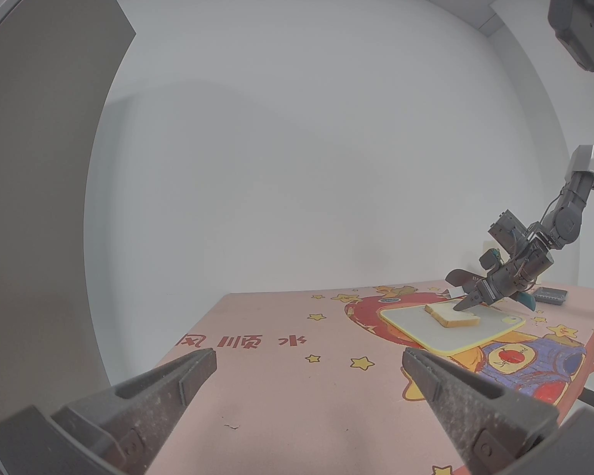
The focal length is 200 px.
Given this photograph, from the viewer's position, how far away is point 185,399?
2.49 inches

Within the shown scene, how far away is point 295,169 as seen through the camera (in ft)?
2.139

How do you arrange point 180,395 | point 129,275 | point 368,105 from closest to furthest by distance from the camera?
1. point 180,395
2. point 129,275
3. point 368,105

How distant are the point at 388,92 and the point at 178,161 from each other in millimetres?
860

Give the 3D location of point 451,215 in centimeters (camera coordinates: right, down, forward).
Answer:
(64.2, -10.5, 71.4)

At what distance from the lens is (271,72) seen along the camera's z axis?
0.650m

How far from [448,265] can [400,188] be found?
38.1 centimetres

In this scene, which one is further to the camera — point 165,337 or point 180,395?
point 165,337

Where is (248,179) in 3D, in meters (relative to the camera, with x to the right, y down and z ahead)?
(-0.155, -0.188, 0.635)

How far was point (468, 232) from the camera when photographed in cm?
72.2

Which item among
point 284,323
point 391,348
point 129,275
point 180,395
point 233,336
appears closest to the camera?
point 180,395

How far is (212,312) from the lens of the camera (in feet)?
1.408

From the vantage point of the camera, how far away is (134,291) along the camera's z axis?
1.887 ft

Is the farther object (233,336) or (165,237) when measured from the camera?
(165,237)

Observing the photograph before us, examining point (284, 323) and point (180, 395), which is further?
point (284, 323)

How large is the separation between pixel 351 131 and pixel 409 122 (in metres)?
0.284

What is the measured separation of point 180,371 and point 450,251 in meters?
0.934

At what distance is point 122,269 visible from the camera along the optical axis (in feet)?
1.879

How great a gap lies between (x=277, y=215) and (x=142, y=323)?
0.615 metres

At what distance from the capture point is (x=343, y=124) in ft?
2.216

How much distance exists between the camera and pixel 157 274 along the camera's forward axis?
1.930 feet

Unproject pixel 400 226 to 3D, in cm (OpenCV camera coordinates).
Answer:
(37.5, -4.3, 68.5)

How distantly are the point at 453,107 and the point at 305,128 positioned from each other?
78.9cm
